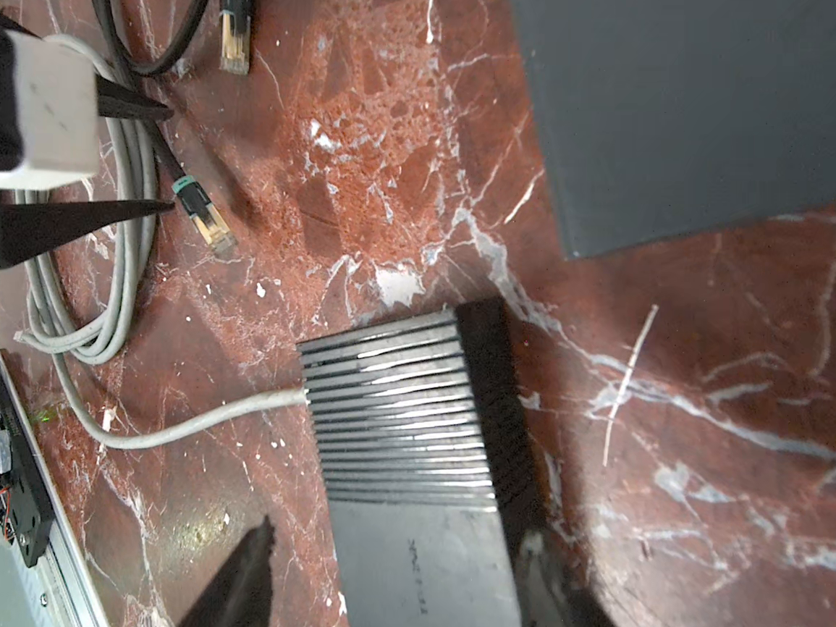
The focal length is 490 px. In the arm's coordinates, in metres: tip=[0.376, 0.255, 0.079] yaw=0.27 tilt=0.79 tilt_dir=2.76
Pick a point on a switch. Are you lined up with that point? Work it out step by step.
Switch: at (410, 488)
Where the gripper would land, going straight down: (485, 475)
Gap right in the picture: about -0.023 m
Gap up in the picture: about -0.009 m
Picture right, in the arm's axes = (cos(yaw), sin(yaw)) = (cos(0.27), sin(0.27)) = (0.964, 0.267)
Picture up, in the arm's axes = (-sin(yaw), cos(yaw)) = (-0.267, 0.964)
Move = gap right * picture right + gap up * picture up = -0.023 * (0.964, 0.267) + (-0.009) * (-0.267, 0.964) = (-0.020, -0.015) m
New position = tip + move = (0.376, 0.255) + (-0.020, -0.015) = (0.356, 0.240) m
Length of the move = sqrt((-0.020)^2 + (-0.015)^2) = 0.025 m
Lined up (within 0.02 m)? 0.025 >= 0.02, so no
